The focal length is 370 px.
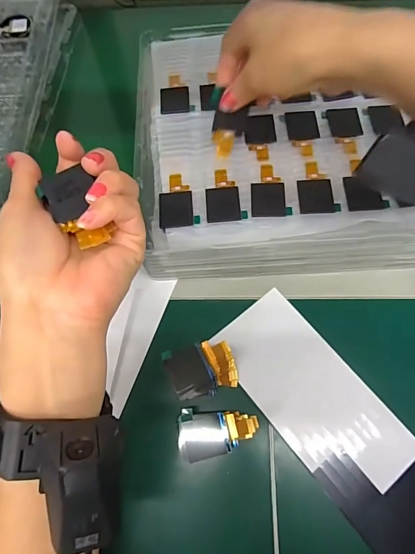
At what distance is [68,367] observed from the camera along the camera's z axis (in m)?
0.18

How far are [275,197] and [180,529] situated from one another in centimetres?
28.4

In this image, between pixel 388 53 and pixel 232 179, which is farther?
pixel 232 179

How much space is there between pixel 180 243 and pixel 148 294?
2.96 inches

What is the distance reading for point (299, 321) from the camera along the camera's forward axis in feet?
1.12

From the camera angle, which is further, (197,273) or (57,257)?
(197,273)

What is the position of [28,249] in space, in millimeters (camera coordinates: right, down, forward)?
(-89, -14, 185)

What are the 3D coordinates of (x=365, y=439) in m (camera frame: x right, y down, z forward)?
(0.130, 0.134, 0.302)

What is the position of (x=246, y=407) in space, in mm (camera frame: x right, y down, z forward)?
(34, 112, 318)

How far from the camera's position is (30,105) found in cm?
41.9

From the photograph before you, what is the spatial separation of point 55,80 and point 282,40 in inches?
14.30

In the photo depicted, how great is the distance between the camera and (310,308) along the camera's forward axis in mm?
496

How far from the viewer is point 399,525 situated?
283 mm

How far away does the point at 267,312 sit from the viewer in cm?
34.4

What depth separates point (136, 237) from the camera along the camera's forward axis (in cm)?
21.4

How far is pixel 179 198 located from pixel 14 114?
250 mm

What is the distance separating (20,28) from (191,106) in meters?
0.28

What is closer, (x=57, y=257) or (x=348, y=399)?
(x=57, y=257)

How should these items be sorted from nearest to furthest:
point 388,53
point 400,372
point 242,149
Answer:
point 388,53 → point 242,149 → point 400,372

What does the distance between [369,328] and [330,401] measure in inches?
6.39

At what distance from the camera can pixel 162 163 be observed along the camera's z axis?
326mm

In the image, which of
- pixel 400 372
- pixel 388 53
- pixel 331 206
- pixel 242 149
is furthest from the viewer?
pixel 400 372

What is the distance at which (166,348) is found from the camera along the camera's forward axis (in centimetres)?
34.4
